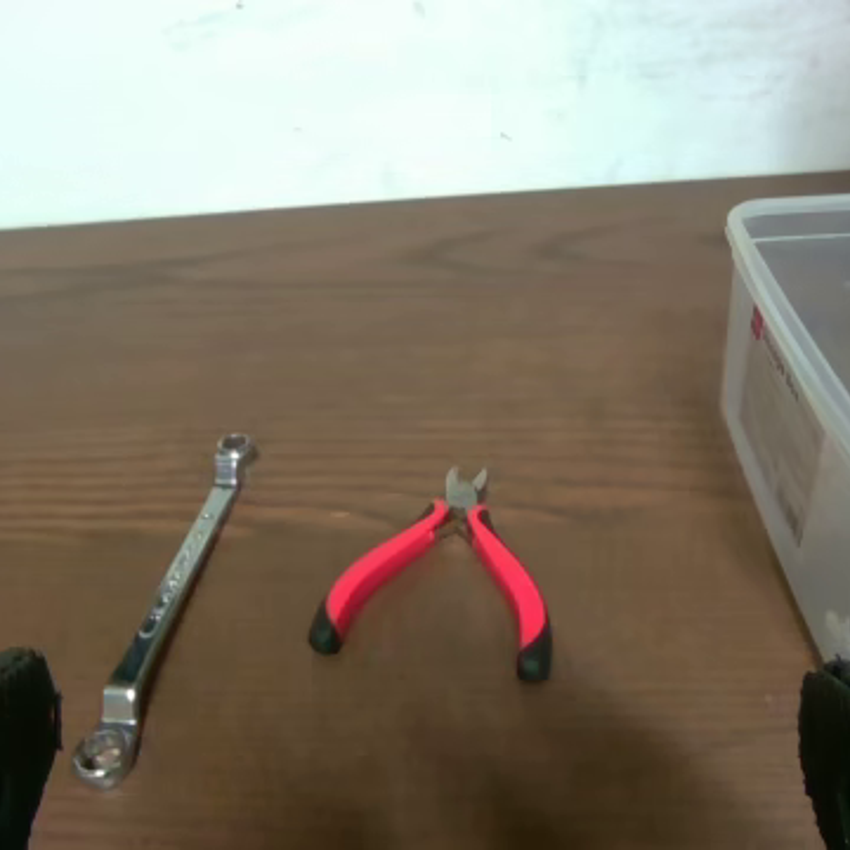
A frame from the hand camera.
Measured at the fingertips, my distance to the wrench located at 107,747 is 21 cm.
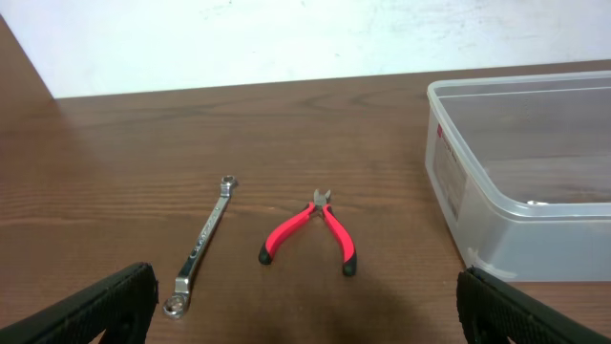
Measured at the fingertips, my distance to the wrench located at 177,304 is 21 cm.
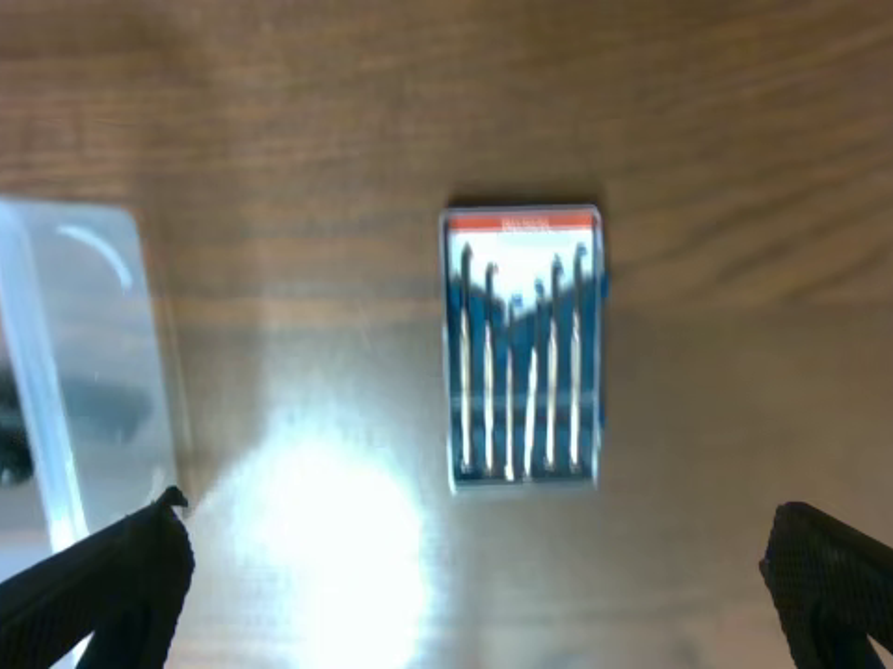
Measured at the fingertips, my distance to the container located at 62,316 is 27 cm.
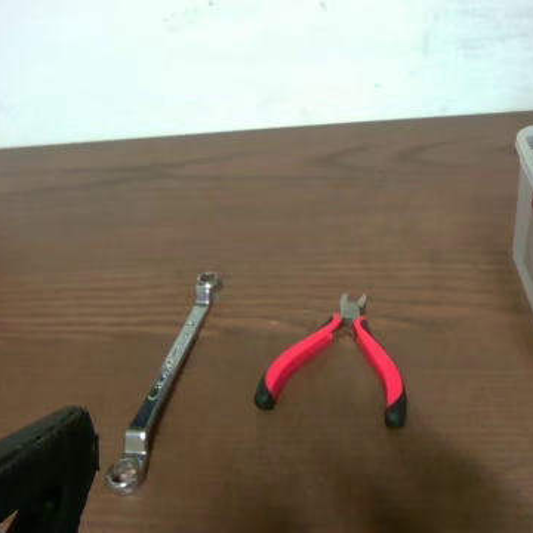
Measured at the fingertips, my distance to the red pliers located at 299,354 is 21 cm.
